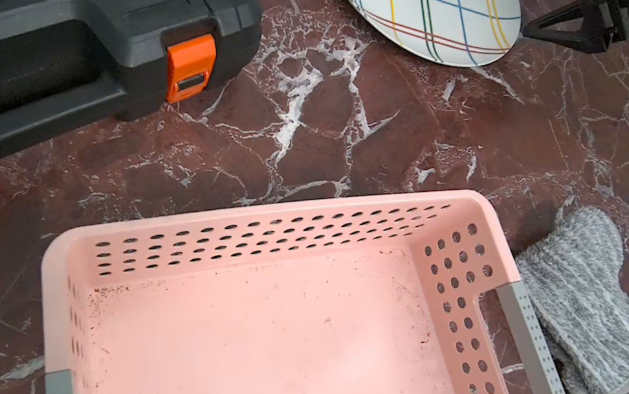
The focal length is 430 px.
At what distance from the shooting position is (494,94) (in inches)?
20.89

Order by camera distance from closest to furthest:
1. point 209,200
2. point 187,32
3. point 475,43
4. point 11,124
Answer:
point 11,124 < point 187,32 < point 209,200 < point 475,43

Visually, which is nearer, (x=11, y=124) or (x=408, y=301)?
(x=11, y=124)

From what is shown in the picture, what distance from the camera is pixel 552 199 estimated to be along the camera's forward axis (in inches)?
19.72

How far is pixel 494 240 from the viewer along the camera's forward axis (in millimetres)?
326

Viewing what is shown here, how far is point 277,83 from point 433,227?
18.4 centimetres

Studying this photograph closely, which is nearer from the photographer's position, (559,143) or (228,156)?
(228,156)

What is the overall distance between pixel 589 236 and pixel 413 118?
18.5 centimetres

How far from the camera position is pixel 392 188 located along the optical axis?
42.0cm

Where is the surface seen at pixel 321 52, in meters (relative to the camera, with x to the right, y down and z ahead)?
(0.003, -0.132, 0.449)

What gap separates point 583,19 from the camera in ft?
1.62

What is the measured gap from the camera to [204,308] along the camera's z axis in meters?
0.30

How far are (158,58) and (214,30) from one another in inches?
1.95

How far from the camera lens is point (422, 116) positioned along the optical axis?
47.2 cm

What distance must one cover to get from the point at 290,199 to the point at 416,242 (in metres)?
0.11

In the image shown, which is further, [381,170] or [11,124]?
[381,170]

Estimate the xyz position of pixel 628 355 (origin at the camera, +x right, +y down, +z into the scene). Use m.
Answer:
(0.256, 0.125, 0.397)

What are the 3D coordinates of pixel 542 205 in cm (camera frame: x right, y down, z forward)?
(23.0, 1.0, 49.2)

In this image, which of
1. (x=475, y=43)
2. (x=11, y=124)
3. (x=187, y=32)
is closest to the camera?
(x=11, y=124)

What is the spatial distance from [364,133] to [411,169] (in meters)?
0.06

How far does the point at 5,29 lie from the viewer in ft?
0.80

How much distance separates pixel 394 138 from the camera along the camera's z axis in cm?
44.4

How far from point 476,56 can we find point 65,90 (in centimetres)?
42.1
